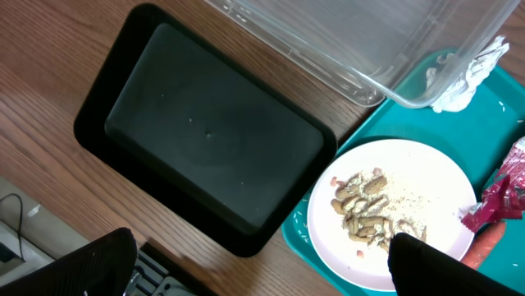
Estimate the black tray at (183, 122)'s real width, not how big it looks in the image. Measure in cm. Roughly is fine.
19cm
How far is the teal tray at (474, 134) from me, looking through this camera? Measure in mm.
299mm
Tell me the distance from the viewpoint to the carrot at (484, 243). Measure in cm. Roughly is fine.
30cm
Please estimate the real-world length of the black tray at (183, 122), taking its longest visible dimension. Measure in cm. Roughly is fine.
27cm
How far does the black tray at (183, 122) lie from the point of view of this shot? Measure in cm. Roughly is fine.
34cm
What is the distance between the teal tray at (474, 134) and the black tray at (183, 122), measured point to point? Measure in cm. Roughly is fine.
34cm
